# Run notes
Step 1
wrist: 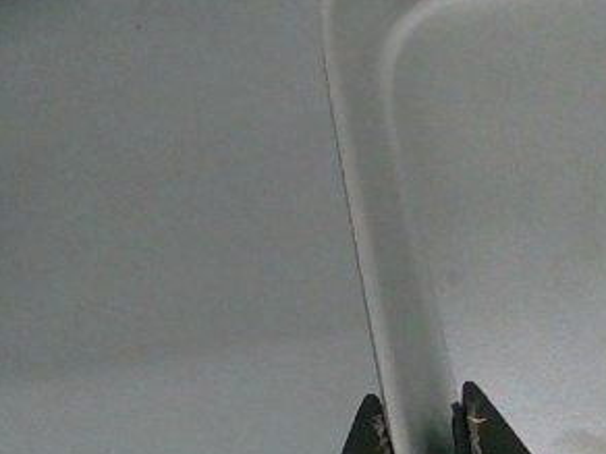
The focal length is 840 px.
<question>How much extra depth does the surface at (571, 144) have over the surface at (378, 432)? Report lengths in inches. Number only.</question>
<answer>1.7</answer>
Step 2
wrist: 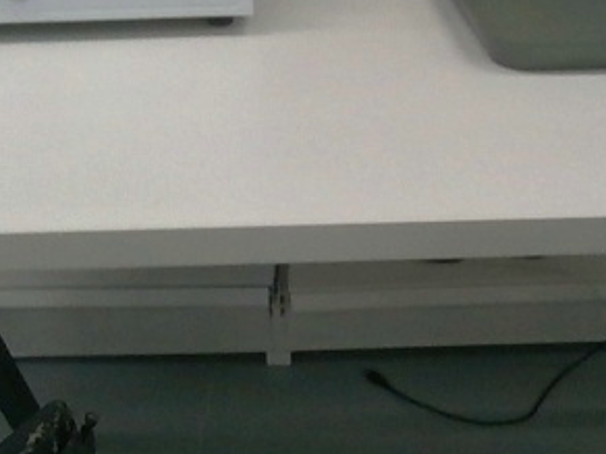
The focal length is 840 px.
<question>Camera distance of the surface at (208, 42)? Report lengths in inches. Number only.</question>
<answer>23.0</answer>
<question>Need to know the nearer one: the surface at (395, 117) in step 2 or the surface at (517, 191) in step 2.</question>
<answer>surface at (517, 191) in step 2</answer>
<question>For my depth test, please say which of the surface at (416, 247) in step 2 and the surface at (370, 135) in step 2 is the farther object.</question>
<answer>surface at (370, 135) in step 2</answer>
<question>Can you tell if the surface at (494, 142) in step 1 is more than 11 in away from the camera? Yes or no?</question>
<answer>No.</answer>
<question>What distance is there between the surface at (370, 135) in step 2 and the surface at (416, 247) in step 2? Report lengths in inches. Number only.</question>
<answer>3.7</answer>
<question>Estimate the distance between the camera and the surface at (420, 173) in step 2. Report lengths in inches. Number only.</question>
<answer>16.1</answer>
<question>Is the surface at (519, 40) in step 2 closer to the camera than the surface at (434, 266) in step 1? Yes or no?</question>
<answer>No.</answer>
